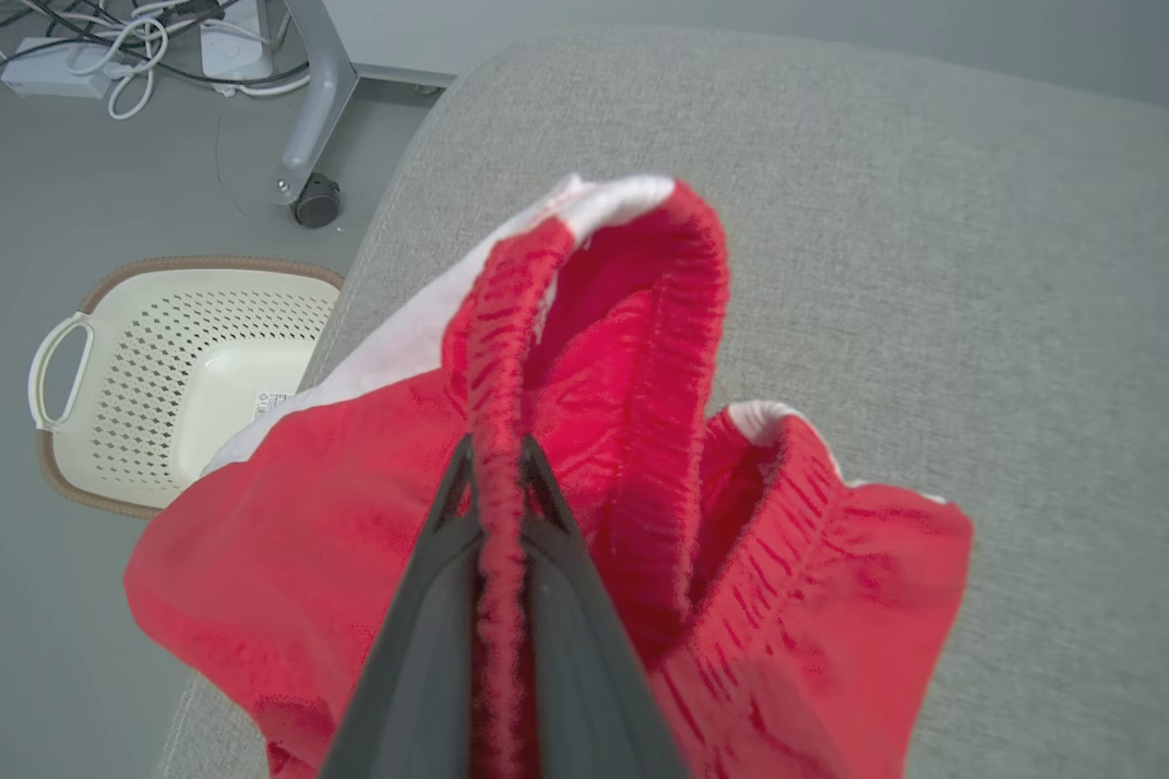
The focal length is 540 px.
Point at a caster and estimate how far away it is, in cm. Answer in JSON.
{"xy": [318, 202], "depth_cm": 64.9}
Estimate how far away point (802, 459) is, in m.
0.142
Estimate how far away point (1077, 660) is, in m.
0.144
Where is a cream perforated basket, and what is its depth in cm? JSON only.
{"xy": [175, 375], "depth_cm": 60.1}
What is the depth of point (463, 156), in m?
0.254
